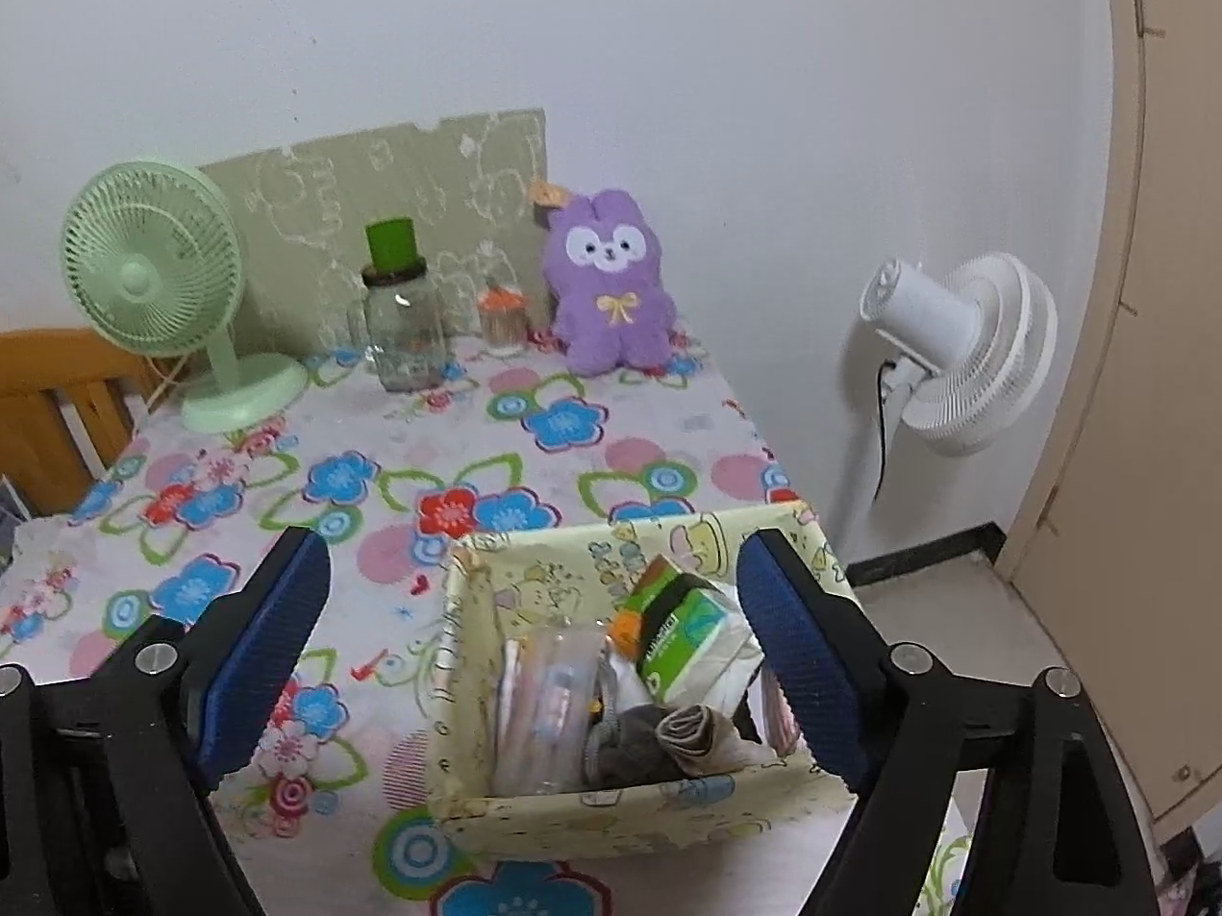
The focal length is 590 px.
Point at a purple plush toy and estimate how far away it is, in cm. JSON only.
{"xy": [613, 319], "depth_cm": 63.0}
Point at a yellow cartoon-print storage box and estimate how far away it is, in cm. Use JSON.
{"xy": [507, 583], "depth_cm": 31.5}
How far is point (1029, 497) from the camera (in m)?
0.967
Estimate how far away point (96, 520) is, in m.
0.482
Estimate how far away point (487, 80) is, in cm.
63.7
